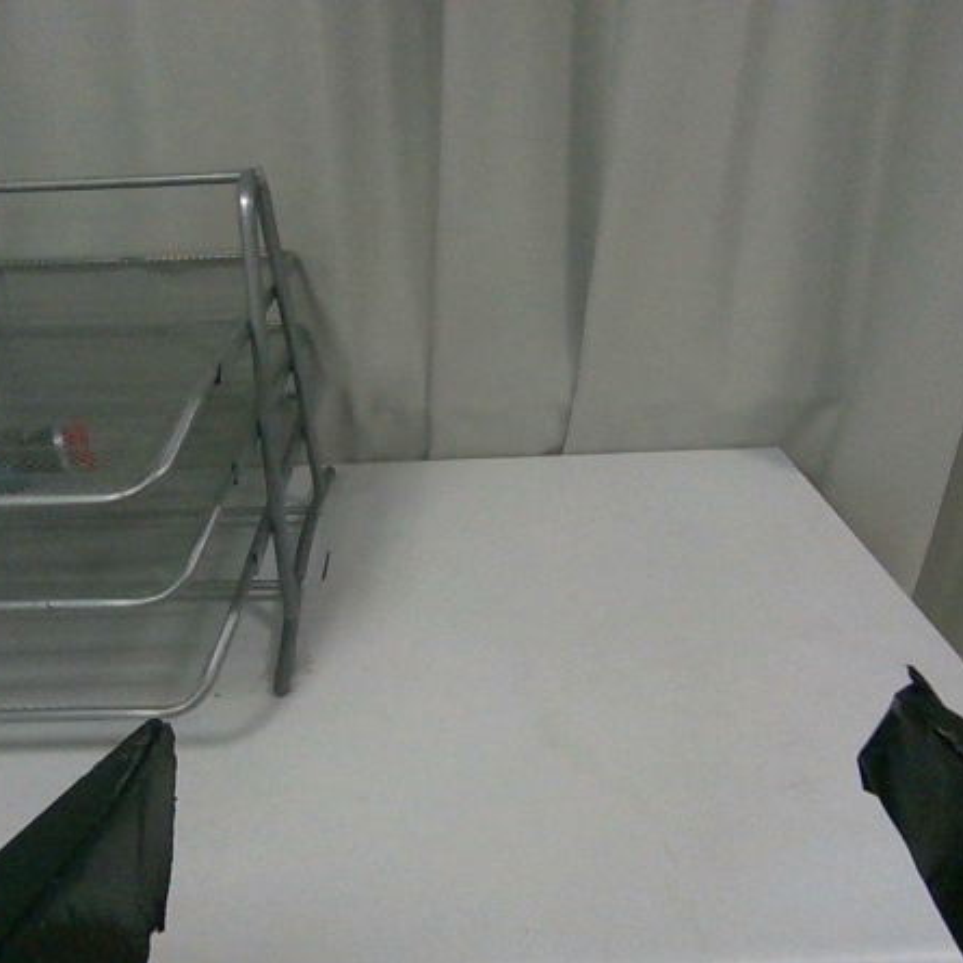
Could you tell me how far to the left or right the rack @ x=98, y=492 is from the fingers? For the rack: 15.3 cm to the left.
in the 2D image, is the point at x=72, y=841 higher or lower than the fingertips The point at x=72, y=841 is lower in the 2D image.
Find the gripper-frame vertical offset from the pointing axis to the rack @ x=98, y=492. It's 10.7 cm down in the gripper's frame.
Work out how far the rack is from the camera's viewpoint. About 38.2 cm from the camera.
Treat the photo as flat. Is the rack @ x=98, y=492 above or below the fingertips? The rack @ x=98, y=492 appears above the fingertips in the photo.
